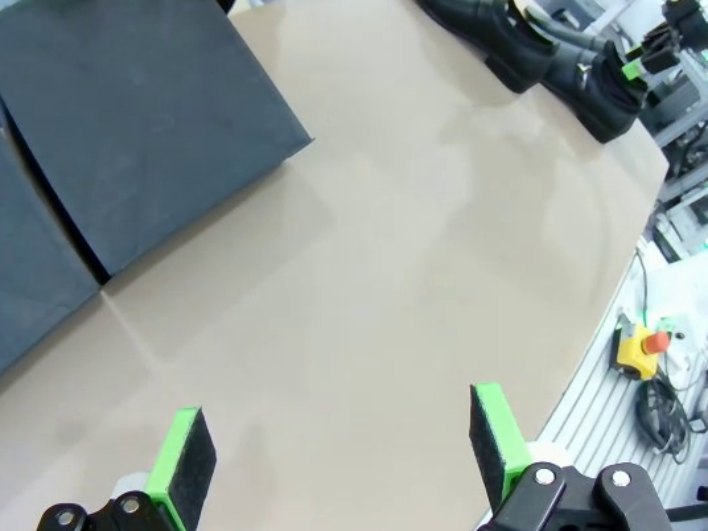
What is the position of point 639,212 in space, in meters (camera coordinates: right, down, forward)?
(0.488, -0.092, 0.716)

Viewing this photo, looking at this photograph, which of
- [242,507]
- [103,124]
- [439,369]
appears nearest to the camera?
[103,124]

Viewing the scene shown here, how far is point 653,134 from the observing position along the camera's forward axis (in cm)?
242.5

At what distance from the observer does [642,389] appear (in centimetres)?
75.4

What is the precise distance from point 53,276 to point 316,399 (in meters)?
0.239

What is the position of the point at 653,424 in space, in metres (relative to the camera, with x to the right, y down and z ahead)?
(0.542, 0.283, 0.716)

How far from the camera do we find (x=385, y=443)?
416 mm

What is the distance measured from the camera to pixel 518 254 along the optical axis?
55.9 centimetres

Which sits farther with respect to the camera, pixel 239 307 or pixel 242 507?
pixel 239 307

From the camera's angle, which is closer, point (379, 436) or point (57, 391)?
point (57, 391)

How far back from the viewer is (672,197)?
95.23 inches

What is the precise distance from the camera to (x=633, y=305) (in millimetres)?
812

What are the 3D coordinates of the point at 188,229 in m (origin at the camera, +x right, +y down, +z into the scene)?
(-0.149, -0.033, 0.414)

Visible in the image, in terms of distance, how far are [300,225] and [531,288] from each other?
28.6 cm

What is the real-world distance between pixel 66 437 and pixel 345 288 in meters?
0.283

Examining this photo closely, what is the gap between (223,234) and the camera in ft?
1.396

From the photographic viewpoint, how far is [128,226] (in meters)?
0.328

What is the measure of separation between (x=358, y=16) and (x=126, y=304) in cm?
48.6

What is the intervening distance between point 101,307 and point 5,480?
0.170 m

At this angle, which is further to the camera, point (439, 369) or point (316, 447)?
point (439, 369)

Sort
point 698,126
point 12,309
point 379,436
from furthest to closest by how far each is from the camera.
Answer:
point 698,126 > point 379,436 > point 12,309

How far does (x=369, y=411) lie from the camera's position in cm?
42.1

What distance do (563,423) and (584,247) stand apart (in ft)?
0.905
